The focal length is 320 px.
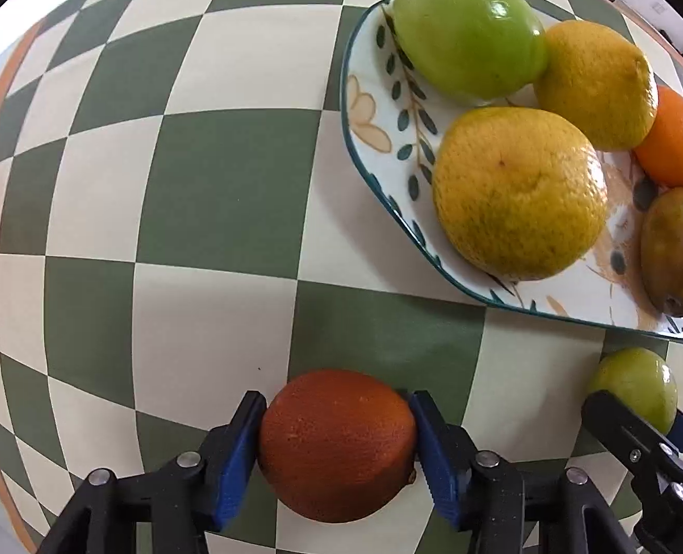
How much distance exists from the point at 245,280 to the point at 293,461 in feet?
0.24

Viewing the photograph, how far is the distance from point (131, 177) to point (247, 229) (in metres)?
0.07

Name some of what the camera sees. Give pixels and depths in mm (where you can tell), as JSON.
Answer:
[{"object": "lemon", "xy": [599, 84]}, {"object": "green apple", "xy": [468, 27]}, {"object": "plate", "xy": [374, 116], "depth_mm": 106}, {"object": "dark reddish orange", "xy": [337, 444], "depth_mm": 84}]

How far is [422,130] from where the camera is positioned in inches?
4.60

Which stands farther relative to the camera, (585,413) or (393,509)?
(393,509)

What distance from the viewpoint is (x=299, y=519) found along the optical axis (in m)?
0.13

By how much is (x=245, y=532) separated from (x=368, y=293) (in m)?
0.15

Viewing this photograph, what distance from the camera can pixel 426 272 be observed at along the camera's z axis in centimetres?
12.8

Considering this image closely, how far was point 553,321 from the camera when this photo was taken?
12.7cm

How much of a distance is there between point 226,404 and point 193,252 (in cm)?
6.9

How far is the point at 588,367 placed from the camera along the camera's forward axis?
12.6 cm

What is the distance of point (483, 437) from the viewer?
12.7cm

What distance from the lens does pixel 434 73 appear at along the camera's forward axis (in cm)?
9.4

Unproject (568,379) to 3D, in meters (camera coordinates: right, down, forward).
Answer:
(0.116, 0.048, 0.126)

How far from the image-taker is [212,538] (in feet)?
0.42

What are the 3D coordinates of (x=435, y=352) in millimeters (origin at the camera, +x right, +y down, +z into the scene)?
(39, 31, 127)

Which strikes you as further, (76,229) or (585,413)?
(76,229)
